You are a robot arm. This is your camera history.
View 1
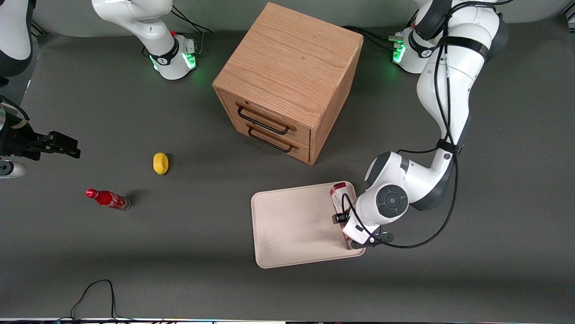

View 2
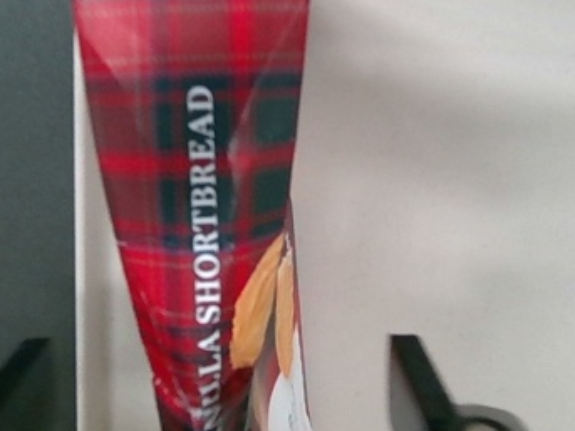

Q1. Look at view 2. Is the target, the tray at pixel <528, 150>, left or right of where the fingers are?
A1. right

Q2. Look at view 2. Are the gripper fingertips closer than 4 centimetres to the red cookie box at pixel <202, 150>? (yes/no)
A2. no

